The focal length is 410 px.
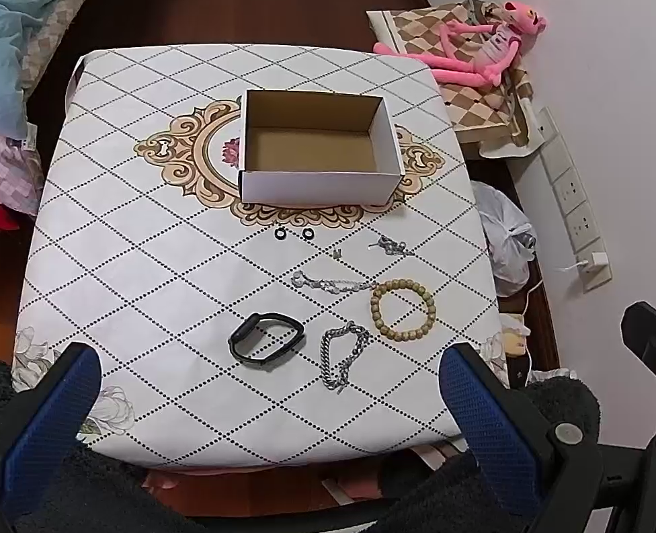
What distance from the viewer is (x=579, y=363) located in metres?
0.816

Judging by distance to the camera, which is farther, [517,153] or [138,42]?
[138,42]

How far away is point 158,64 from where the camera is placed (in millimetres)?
528

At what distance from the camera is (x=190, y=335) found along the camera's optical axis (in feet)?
1.338

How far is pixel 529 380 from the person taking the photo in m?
0.898

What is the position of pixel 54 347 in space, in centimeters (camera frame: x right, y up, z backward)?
(-28.9, -9.6, -36.8)

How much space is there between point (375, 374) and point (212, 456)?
0.189 metres

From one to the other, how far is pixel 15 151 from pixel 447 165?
0.663 meters

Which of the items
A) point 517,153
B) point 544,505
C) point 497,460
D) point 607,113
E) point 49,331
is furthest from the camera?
point 517,153

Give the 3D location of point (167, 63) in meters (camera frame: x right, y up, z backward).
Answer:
(-0.236, 0.305, -0.532)

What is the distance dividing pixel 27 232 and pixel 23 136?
43.9cm

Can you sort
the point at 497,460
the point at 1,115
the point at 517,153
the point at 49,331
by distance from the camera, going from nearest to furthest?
the point at 497,460, the point at 49,331, the point at 1,115, the point at 517,153

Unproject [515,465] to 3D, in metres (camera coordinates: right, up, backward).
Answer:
(0.043, -0.044, -0.077)

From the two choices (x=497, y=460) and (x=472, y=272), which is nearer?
(x=497, y=460)

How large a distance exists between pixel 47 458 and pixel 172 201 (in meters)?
0.423

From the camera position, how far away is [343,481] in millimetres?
738

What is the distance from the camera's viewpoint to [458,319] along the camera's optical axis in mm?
474

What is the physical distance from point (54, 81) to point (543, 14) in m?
1.422

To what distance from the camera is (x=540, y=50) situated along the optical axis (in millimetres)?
833

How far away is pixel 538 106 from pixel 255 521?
1040 mm

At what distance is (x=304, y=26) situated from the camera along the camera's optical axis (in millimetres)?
1259

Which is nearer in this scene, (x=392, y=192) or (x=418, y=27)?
(x=392, y=192)

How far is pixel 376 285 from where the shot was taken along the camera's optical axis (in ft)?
1.539
